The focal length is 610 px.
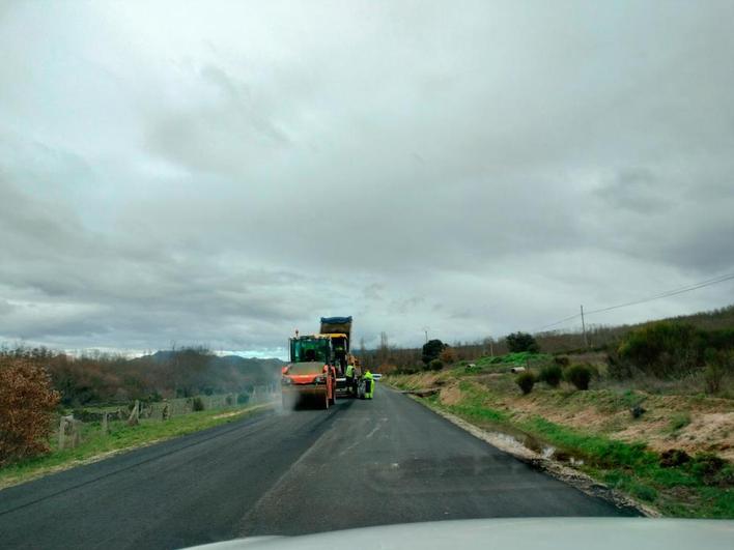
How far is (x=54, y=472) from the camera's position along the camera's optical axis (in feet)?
41.8

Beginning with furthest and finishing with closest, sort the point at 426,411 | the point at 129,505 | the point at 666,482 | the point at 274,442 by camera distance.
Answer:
the point at 426,411, the point at 274,442, the point at 666,482, the point at 129,505

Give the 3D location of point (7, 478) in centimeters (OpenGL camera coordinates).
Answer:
(-755, -427, -1283)

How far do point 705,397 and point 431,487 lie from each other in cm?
1009

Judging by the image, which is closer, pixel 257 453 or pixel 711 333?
pixel 257 453

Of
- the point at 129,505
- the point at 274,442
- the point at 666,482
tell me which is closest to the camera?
the point at 129,505

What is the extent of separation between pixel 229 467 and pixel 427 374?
6532 centimetres

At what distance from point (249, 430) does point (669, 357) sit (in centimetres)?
1592

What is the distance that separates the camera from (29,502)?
9375 millimetres

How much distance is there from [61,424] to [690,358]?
22160 mm

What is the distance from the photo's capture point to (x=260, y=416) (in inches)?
1105

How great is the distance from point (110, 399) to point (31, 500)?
69.7m

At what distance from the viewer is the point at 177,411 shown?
122ft

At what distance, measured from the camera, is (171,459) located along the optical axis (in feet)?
45.6

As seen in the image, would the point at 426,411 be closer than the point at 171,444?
No

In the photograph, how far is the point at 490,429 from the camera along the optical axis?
2086cm

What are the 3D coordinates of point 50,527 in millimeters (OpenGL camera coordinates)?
(-3960, -3163, -7633)

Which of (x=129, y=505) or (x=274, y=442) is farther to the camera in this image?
(x=274, y=442)

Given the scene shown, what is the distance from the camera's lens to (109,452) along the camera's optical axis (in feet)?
53.3

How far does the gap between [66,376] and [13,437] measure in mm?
57245

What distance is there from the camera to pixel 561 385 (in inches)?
1124

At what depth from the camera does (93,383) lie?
73.1 metres

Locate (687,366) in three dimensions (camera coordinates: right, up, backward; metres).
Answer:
(11.82, -3.36, -22.48)
